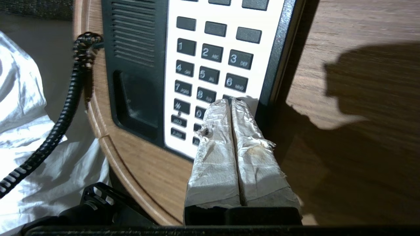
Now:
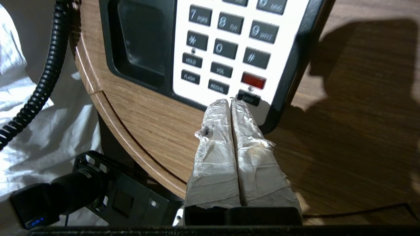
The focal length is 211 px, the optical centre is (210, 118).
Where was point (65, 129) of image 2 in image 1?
[76, 161]
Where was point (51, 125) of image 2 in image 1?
[63, 157]
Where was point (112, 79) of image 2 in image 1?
[117, 126]
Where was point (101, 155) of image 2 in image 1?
[108, 187]
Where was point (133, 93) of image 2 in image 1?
[135, 139]
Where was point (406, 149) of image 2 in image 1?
[368, 198]
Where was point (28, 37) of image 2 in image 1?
[49, 81]
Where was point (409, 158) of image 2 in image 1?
[372, 207]
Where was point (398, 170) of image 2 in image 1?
[365, 218]
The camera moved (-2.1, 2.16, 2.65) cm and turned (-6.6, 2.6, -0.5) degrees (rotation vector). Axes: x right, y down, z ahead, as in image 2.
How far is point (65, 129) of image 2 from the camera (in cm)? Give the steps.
Same point in image 1: (76, 161)
Lens distortion: small
Corrected for the turn = (76, 161) rotated by (6.6, -2.6, 0.5) degrees = (64, 136)
Parallax in y = 136 − 129 = 7 px, too small to triangulate
Depth by eye ≈ 59.4 cm
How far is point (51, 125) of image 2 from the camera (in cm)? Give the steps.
Same point in image 1: (63, 157)
Lens distortion: small
Corrected for the turn = (63, 157) rotated by (6.6, -2.6, 0.5) degrees = (50, 132)
Parallax in y = 132 − 125 = 7 px, too small to triangulate
Depth by eye ≈ 55.4 cm
